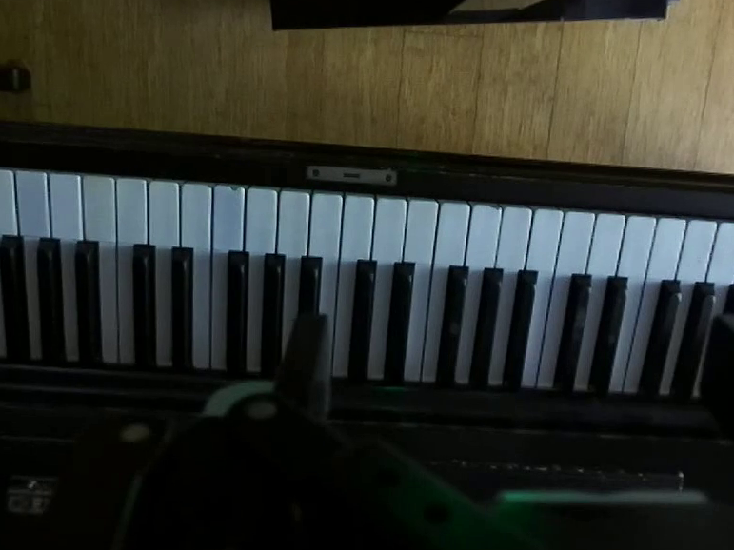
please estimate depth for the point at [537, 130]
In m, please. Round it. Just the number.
1.28
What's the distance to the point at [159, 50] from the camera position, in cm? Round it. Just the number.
123
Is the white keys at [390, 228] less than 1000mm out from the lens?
yes
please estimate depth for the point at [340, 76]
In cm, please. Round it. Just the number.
125
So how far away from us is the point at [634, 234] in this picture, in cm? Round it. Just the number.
53
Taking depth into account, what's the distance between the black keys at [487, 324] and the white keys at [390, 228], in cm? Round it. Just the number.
11
